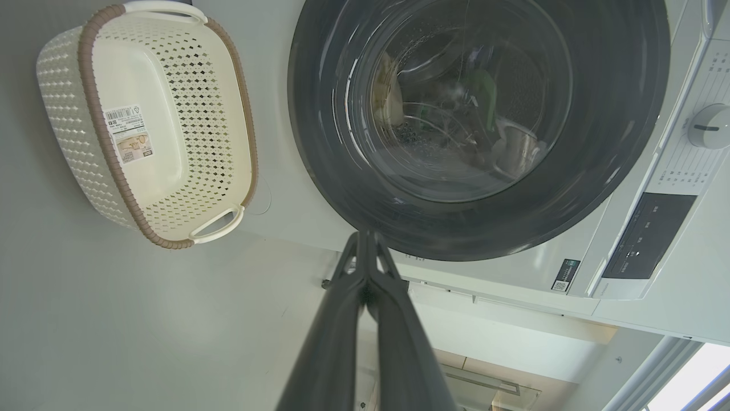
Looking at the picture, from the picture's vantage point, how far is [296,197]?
1.698 ft

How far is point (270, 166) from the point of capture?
19.70 inches
